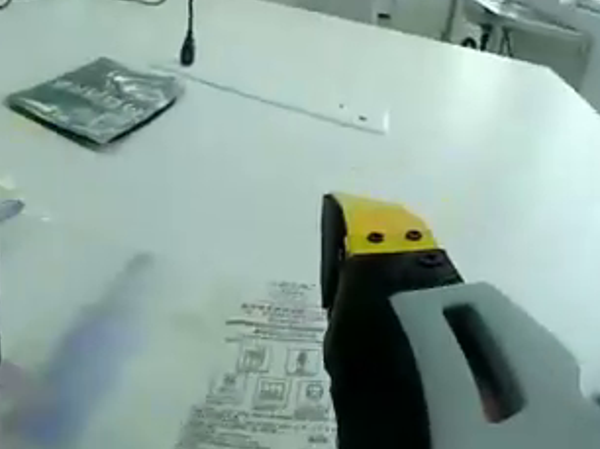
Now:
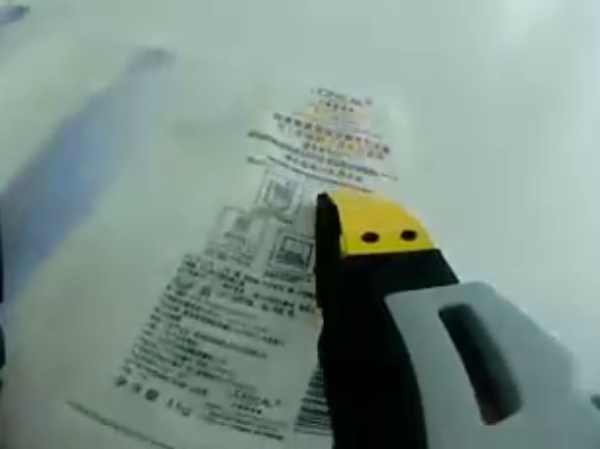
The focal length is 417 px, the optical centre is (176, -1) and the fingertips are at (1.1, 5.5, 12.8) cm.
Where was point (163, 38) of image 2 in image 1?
[145, 240]
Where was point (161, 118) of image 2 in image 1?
[153, 315]
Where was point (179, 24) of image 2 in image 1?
[157, 226]
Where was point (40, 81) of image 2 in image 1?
[47, 281]
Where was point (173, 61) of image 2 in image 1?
[157, 263]
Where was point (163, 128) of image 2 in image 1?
[156, 323]
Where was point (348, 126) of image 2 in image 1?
[299, 304]
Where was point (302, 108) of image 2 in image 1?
[264, 297]
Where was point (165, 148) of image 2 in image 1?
[162, 335]
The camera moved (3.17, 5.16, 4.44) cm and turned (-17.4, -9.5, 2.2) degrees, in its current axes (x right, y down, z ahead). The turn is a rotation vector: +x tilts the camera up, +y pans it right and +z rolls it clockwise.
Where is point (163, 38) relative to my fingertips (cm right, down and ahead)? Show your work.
Same point in image 1: (145, 240)
Lens distortion: significant, but it mostly cancels in the depth
Without the rotation = (145, 240) rotated by (17.4, 9.5, -2.2) degrees = (220, 92)
Shift in x = 220 - 163 = 57 px
Pixels from centre = 220 - 176 = 44 px
Depth = (focal length * move right - pixels from centre * move ahead) / shift = (417 * 3.17 - 44 * 4.44) / 57 = (1321.89 - 195.36) / 57 = 1126.53 / 57 = 19.8 cm
Right of the camera = (x - centre x) * depth / focal length = (163 - 176) * 19.8 / 417 = -0.6 cm
Down from the camera = (y - centre y) * depth / focal length = (38 - (-1)) * 19.8 / 417 = 1.9 cm
From the fingertips = (right, down, depth) - fingertips = (-0.6, 1.9, 19.8) - (1.1, 5.5, 12.8) = (-1.7, -3.6, 7.0) cm
Between the fingers? no
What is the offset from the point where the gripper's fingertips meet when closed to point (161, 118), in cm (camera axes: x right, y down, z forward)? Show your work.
Same point in image 1: (153, 315)
Lens distortion: significant, but it mostly cancels in the depth
Without the rotation = (153, 315) rotated by (17.4, 9.5, -2.2) degrees = (229, 149)
Shift in x = 229 - 161 = 68 px
Pixels from centre = 229 - 176 = 53 px
Depth = (focal length * move right - pixels from centre * move ahead) / shift = (417 * 3.17 - 53 * 4.44) / 68 = (1321.89 - 235.32) / 68 = 1086.57 / 68 = 16.0 cm
Right of the camera ≈ -0.6 cm
Down from the camera ≈ 4.7 cm
From the fingertips = (right, down, depth) - fingertips = (-0.6, 4.7, 16.0) - (1.1, 5.5, 12.8) = (-1.7, -0.8, 3.2) cm
Between the fingers? no
